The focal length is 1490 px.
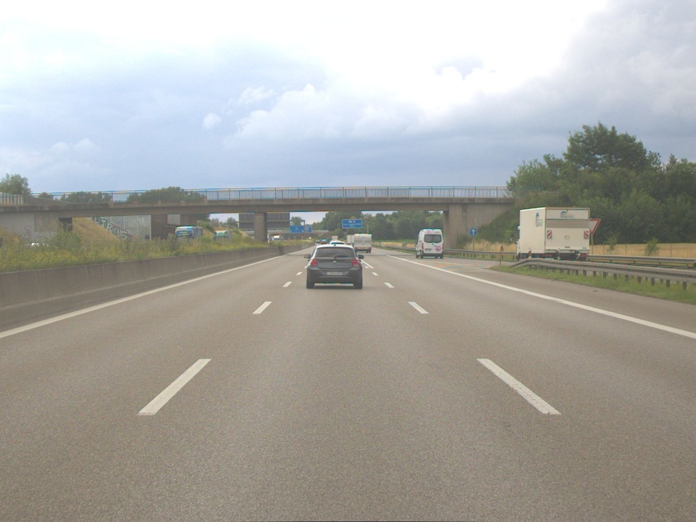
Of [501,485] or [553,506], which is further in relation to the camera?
[501,485]

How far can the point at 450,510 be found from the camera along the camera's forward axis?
337 inches

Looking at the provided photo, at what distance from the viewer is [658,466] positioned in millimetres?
10269

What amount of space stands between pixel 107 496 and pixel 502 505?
2.35 m

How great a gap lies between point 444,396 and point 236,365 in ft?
14.0

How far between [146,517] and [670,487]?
3.32 metres

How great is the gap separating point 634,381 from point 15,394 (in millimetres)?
6689

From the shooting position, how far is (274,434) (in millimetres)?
11827

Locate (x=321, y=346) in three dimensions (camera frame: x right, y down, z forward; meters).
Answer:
(-0.38, 1.23, 21.38)

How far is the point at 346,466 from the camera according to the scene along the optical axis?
33.3 feet

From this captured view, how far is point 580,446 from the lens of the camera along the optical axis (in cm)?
1123

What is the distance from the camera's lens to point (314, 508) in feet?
28.1

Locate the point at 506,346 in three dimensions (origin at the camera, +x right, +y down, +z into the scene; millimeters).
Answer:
(2303, 1241, 21651)

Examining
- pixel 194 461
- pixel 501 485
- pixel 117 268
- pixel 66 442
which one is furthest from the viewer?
pixel 117 268

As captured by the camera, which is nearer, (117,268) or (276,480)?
(276,480)

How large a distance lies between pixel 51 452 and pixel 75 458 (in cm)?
39

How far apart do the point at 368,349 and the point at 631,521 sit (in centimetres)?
1282

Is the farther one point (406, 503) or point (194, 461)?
point (194, 461)

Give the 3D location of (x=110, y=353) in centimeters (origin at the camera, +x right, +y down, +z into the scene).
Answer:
(-319, 124, 2005)

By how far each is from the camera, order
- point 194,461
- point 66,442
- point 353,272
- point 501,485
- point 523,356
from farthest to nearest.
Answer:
point 353,272
point 523,356
point 66,442
point 194,461
point 501,485

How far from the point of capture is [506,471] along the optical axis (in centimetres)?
999

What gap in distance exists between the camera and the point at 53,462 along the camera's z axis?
1036 cm

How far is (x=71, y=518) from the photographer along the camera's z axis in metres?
8.24
